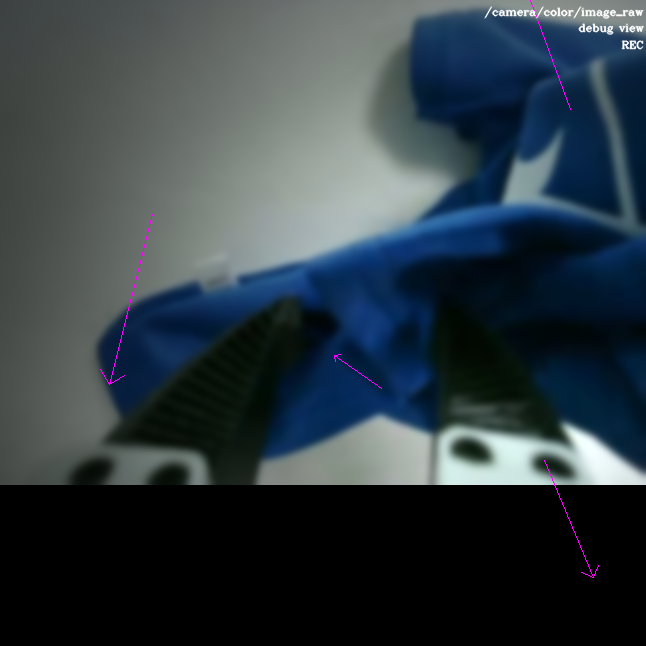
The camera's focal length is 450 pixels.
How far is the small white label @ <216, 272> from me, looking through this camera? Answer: Roughly 20.5 cm.
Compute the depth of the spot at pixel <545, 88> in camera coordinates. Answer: Roughly 14.4 cm from the viewpoint.
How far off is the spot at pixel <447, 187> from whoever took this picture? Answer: Roughly 21.1 cm.
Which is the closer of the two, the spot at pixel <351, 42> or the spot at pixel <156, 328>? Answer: Going with the spot at pixel <156, 328>.
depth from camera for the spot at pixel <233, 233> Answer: The spot at pixel <233, 233> sits about 20.8 cm away.
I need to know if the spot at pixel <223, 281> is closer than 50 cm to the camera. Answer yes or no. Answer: yes
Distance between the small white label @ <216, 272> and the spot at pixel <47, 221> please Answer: Just about 7.9 cm.
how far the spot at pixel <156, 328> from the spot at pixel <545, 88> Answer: Roughly 16.3 cm.
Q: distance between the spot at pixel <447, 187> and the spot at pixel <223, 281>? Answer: ~11.1 cm
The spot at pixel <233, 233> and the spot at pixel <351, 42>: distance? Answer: The distance is about 10.4 cm.
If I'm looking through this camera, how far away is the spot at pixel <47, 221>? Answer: About 20.6 cm from the camera.
